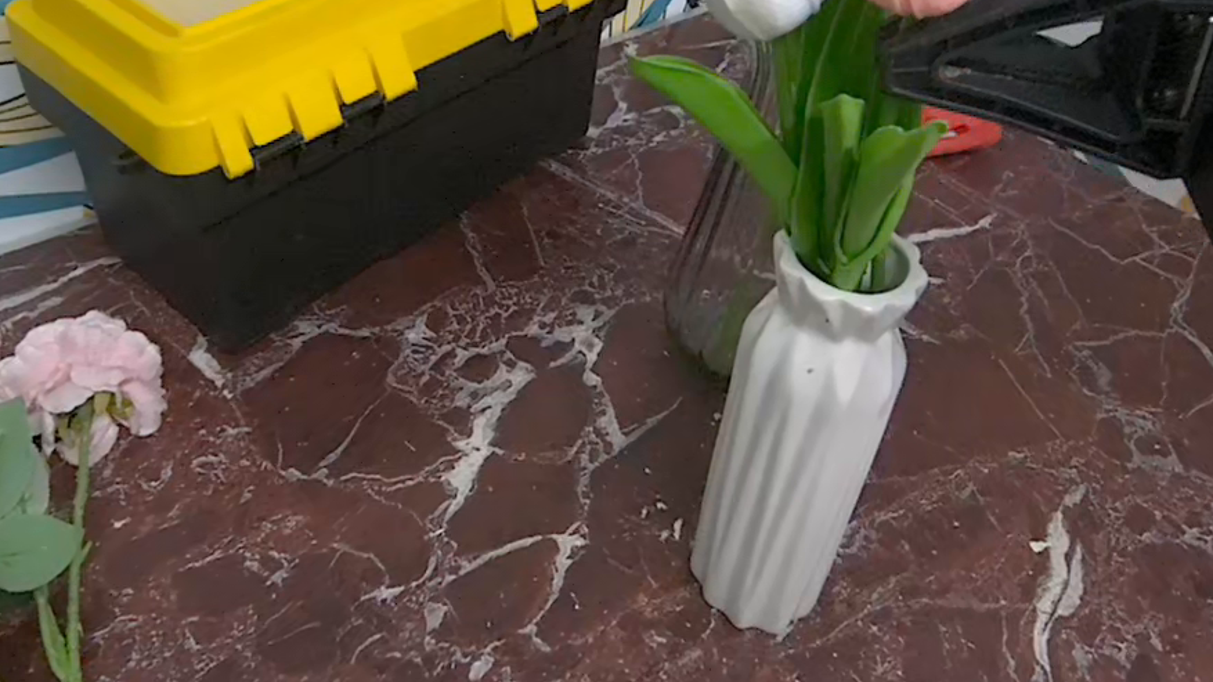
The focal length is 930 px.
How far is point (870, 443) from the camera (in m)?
0.353
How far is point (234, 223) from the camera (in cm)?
47.7
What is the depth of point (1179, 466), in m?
0.509
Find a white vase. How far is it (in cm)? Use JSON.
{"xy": [819, 370], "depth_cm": 33.2}
